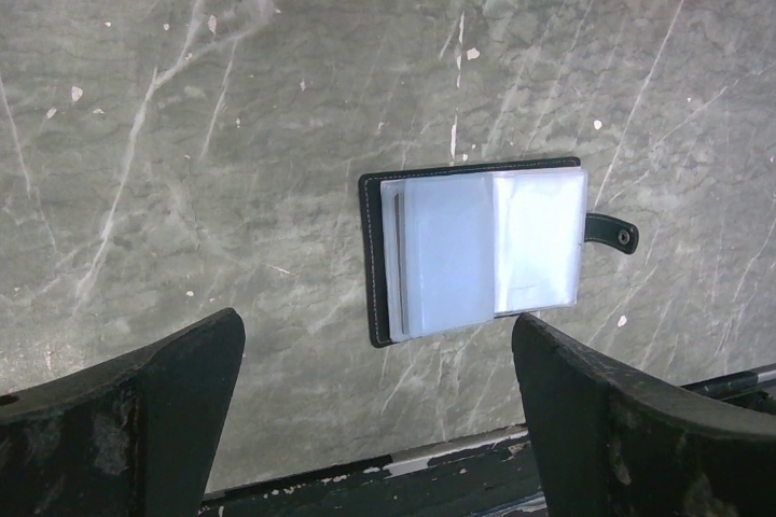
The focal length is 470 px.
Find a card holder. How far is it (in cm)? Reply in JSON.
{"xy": [476, 228], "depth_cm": 28.8}
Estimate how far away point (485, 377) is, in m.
0.331
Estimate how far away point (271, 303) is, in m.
0.256
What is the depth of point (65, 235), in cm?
21.0
